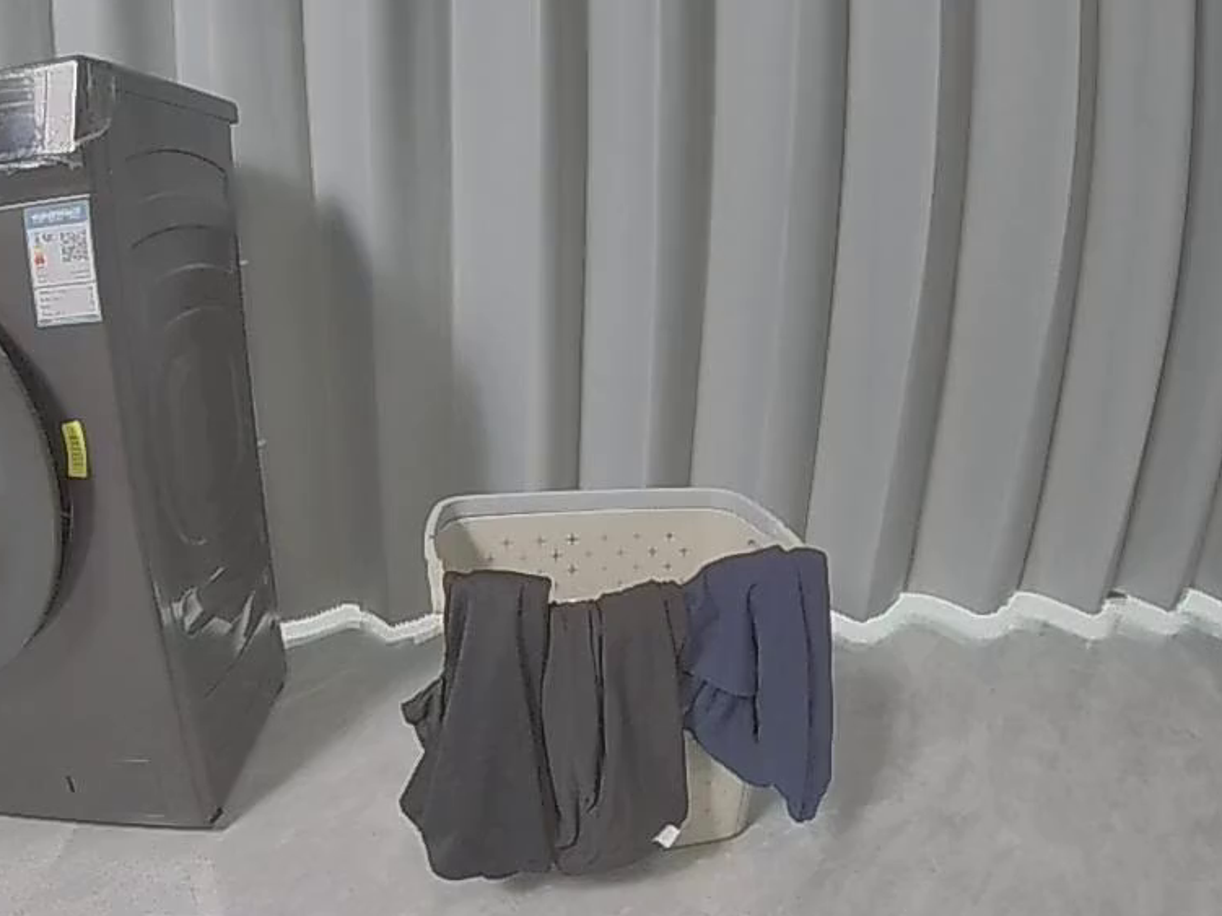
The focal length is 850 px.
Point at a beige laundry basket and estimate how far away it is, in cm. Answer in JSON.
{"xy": [573, 536], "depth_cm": 101.3}
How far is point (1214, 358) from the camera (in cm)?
118.2
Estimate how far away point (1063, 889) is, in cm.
82.3
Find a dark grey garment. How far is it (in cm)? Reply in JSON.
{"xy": [552, 718], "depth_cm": 77.1}
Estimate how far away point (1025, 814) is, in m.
0.947
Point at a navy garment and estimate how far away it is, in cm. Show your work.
Location: (757, 614)
Endpoints: (689, 684), (832, 684)
Size in pixels = 832 - 689 = 143 px
Physical size ≈ 13.8 cm
Depth = focal length × physical size / size in pixels = 850 × 13.8 / 143 = 82.0 cm
